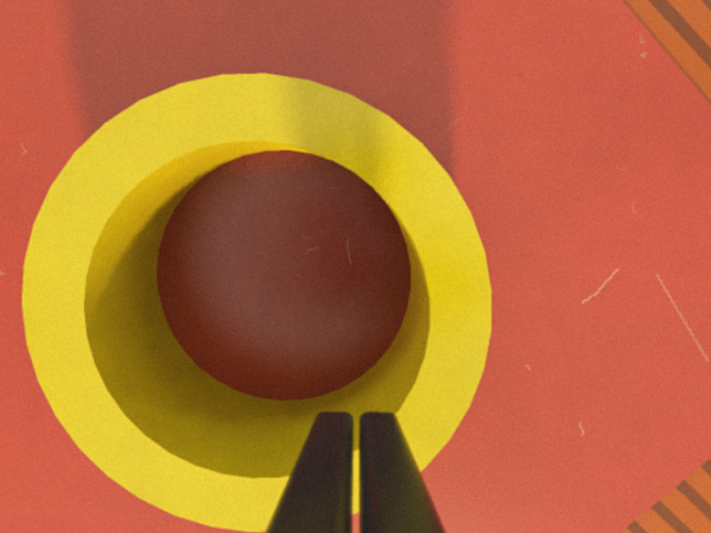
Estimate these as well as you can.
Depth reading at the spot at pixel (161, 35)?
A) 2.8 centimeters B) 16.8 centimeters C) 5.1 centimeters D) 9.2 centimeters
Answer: B
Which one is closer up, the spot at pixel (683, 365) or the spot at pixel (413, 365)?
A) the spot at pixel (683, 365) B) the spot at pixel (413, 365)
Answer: B
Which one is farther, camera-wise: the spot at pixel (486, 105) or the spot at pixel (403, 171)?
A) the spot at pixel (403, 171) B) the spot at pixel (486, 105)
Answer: B
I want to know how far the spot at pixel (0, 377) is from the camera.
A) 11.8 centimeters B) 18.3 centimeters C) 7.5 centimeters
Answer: B
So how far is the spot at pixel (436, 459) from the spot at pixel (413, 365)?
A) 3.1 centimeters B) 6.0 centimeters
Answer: B
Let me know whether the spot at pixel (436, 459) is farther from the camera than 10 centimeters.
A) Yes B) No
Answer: A
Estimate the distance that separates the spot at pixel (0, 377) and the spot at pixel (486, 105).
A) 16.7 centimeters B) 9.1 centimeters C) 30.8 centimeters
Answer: A
